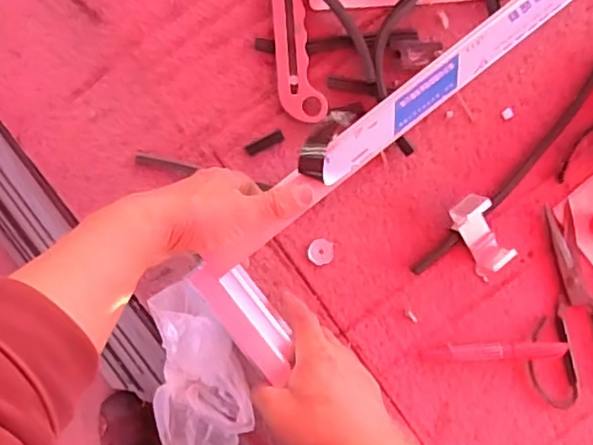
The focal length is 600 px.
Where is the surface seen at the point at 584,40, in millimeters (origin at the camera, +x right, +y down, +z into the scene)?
(279, -176, 624)

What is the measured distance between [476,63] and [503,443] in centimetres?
35.9

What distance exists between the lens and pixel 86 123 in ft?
1.719

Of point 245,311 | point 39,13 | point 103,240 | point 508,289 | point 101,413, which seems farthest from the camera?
point 101,413

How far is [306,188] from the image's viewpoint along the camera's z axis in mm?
436

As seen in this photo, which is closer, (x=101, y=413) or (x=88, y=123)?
(x=88, y=123)

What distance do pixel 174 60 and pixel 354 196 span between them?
20.6cm

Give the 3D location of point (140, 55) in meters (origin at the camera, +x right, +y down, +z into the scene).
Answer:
(-0.141, -0.149, 0.541)

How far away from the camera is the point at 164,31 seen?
0.544 meters

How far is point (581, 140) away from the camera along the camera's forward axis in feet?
2.024

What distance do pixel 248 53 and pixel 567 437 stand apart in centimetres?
48.2

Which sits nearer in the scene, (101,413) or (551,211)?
(551,211)

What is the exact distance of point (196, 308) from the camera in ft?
1.618

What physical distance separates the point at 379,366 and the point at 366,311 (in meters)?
0.053

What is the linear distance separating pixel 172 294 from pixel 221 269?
0.079 m

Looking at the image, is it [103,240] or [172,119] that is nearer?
[103,240]

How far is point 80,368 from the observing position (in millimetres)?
300

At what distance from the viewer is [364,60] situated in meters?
0.565

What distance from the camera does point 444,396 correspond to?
1.900 feet

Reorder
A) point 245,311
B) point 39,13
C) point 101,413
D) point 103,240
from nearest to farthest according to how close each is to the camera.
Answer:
1. point 103,240
2. point 245,311
3. point 39,13
4. point 101,413

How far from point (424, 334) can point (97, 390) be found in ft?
2.671

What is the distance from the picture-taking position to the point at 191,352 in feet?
1.637

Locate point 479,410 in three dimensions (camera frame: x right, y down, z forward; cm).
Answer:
(17.7, 18.2, 58.6)
